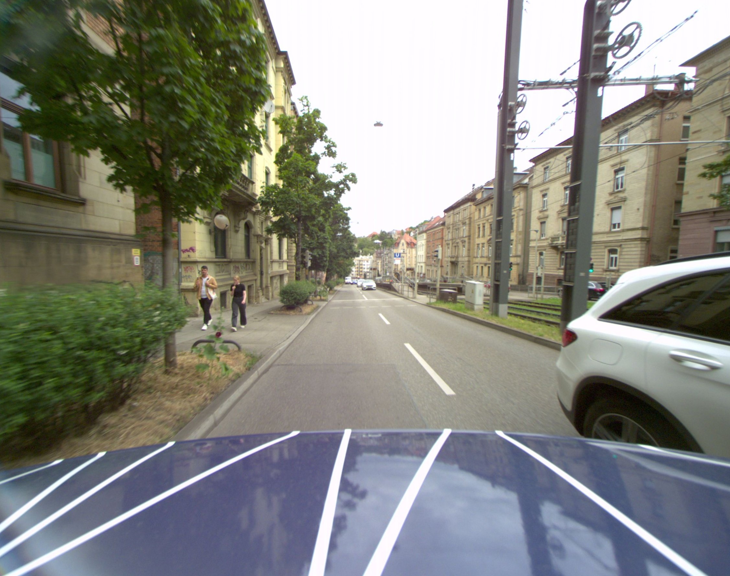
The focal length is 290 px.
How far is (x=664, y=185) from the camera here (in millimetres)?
24573

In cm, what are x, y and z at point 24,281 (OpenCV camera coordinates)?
(-572, -11, 460)

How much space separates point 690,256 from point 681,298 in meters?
28.2

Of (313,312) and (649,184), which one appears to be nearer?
(313,312)

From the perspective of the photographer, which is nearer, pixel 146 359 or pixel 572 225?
pixel 146 359

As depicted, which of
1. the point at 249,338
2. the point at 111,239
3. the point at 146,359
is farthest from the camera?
the point at 249,338

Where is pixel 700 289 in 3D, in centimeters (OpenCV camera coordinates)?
(207, 1, 196)

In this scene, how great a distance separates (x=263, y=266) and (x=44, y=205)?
13.3 metres

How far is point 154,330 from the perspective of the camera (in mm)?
2632

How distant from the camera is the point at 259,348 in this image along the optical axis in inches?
267

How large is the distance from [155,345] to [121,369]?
0.35 m

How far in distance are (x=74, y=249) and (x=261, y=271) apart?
1259 cm

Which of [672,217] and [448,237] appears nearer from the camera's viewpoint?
[672,217]

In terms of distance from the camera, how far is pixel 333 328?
10062 millimetres

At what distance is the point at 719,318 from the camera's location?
63.1 inches

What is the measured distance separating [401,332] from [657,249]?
2759 centimetres

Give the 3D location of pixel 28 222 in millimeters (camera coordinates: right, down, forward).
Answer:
(-5522, -1076, 4479)

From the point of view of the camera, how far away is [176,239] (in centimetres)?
963

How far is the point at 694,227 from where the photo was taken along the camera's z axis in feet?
69.5

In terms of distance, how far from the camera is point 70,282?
5.32 meters

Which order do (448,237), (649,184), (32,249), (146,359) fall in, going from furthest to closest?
1. (448,237)
2. (649,184)
3. (32,249)
4. (146,359)

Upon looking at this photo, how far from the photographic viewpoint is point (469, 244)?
58933 millimetres

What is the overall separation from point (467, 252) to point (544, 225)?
23.2 metres
